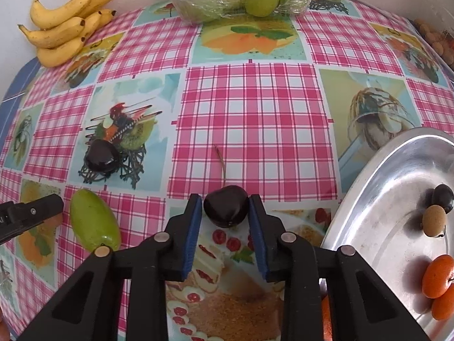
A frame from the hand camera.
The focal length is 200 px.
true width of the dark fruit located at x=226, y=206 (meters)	0.03
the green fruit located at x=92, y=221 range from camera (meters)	0.11
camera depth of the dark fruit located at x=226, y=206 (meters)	0.11
